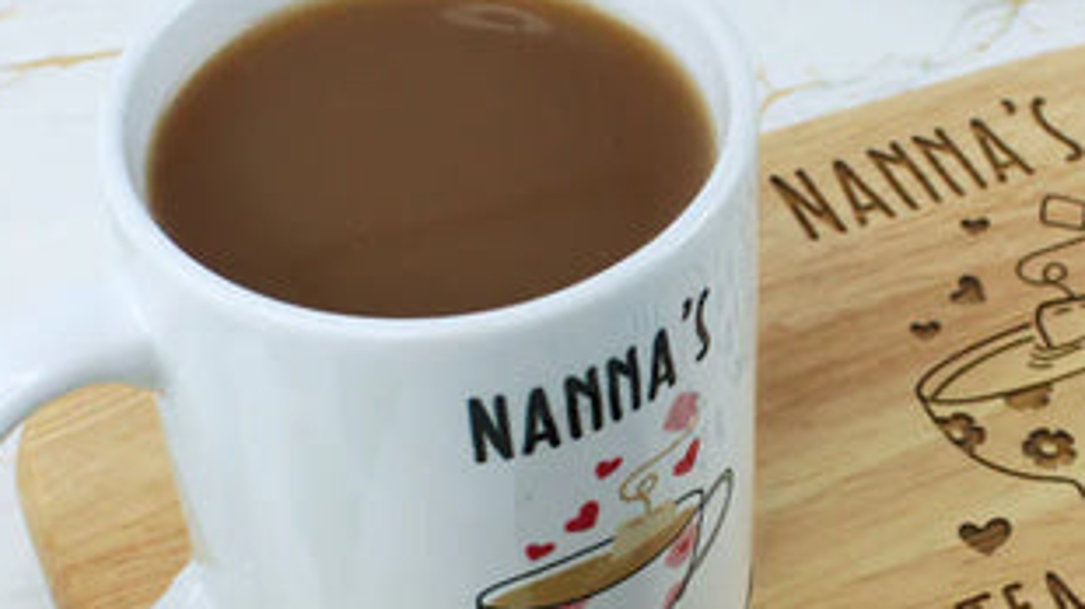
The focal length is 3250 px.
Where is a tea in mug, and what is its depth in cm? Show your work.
Location: (428, 145)
Opposite edges: (148, 173), (708, 124)
Apparent size = √((708 − 148)² + (173 − 124)²) = 562 px
Actual size ≈ 7.2 cm
Depth = focal length × actual size ÷ apparent size = 3250 × 7.2 ÷ 562 = 41.6 cm
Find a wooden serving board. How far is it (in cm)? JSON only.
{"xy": [894, 554], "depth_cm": 47.1}
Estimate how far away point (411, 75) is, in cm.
42.2
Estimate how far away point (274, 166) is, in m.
0.411
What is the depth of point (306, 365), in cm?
38.8
